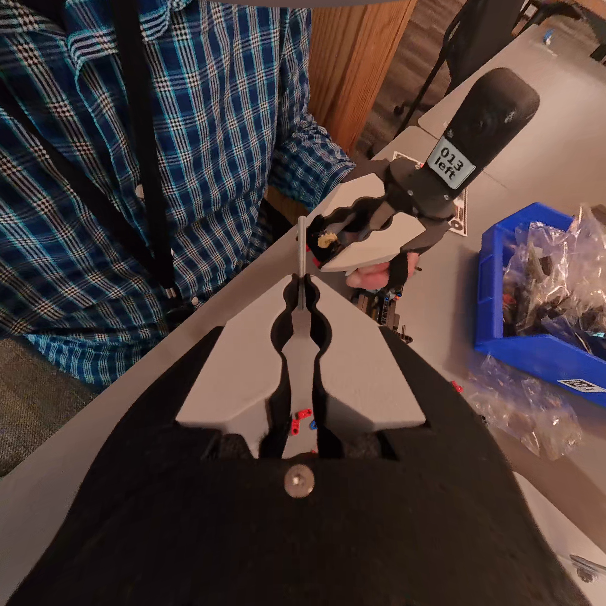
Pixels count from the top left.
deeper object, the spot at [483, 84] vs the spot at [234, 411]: the spot at [483, 84]
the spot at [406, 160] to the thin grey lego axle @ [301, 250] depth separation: 9 centimetres
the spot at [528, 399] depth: 34 centimetres
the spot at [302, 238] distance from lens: 16 centimetres
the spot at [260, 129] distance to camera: 28 centimetres
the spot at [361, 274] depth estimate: 23 centimetres
